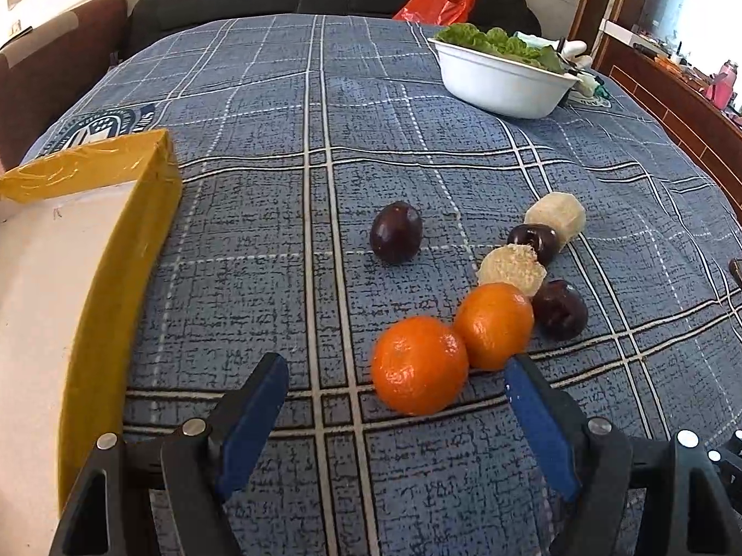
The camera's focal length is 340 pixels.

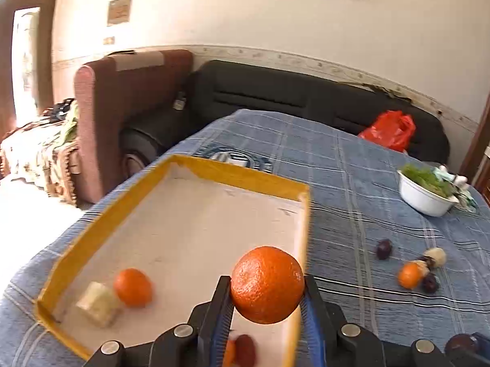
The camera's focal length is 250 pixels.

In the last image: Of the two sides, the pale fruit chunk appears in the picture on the left.
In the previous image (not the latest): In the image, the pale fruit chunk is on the right.
